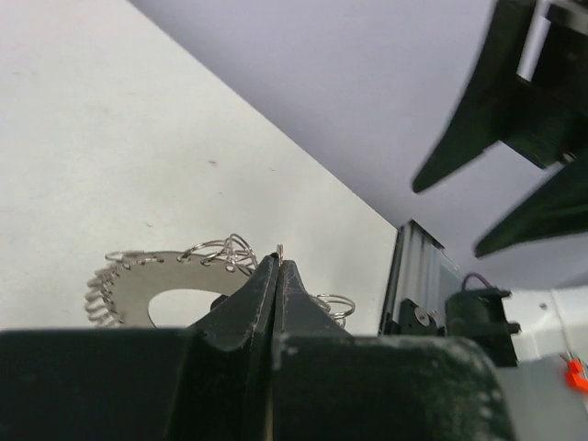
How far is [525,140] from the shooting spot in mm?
236

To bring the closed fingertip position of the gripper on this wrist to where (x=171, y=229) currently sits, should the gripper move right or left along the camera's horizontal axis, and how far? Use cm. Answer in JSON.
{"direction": "left", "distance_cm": 12.7}

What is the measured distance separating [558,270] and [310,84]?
567 mm

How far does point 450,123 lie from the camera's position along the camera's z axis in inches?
8.98

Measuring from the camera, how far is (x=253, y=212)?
0.482 meters

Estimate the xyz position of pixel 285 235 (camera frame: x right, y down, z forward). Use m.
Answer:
(-0.009, 0.015, 0.492)

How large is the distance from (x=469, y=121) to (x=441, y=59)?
14.98 inches

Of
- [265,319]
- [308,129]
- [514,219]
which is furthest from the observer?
[308,129]

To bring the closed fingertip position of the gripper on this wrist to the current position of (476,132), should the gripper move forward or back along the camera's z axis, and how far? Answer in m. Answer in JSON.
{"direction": "forward", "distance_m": 0.084}

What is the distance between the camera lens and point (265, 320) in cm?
8.4

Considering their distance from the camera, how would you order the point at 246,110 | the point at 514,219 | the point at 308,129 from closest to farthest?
the point at 514,219 < the point at 246,110 < the point at 308,129

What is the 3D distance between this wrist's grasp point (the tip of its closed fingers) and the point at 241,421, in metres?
0.087

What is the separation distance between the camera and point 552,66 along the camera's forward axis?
0.203 metres

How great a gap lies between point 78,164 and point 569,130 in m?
0.418

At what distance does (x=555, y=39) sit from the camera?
0.648 feet

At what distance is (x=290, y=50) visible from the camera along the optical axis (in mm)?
598

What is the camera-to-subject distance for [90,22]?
0.504 metres

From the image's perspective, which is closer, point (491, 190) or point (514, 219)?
point (514, 219)

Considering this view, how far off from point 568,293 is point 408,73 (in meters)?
0.377

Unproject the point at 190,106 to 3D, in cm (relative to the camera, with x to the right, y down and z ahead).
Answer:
(-14.9, -17.4, 52.9)

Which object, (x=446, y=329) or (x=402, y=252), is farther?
(x=402, y=252)

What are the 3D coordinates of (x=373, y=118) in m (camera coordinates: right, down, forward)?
(0.140, -0.183, 0.619)

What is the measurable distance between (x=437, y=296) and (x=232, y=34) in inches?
22.50

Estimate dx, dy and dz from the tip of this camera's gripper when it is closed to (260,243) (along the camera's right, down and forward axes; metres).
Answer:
(-0.035, 0.007, 0.308)

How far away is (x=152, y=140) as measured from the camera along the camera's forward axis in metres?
0.451

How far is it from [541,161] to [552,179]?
5.8 cm

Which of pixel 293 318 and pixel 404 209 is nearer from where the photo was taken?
pixel 293 318
